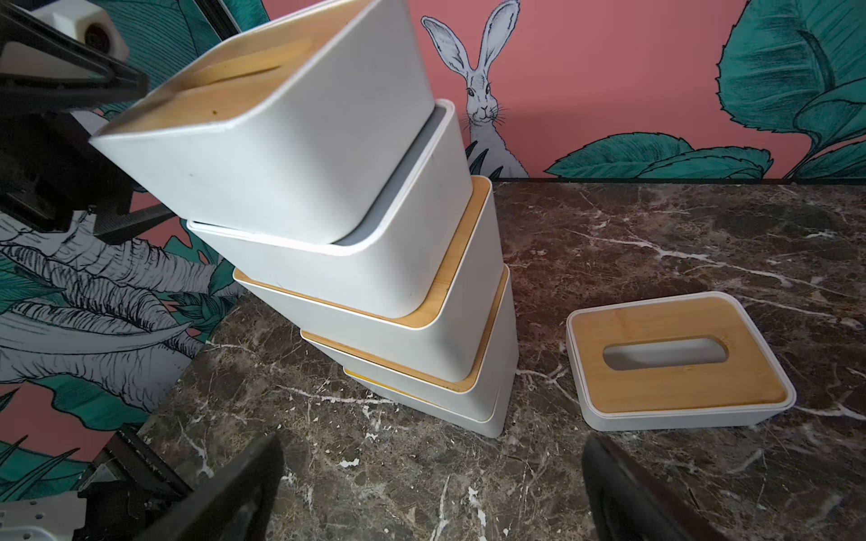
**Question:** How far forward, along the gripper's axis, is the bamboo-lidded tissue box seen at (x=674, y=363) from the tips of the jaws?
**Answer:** 20.6 centimetres along the approach axis.

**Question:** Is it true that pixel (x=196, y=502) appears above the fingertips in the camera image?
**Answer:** No.

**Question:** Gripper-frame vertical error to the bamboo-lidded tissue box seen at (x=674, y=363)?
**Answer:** Move the gripper 14.5 centimetres down.

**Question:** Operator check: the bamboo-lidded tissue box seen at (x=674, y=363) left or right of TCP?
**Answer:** Should be right.

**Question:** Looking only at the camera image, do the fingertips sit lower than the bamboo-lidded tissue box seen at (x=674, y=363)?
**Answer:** Yes.

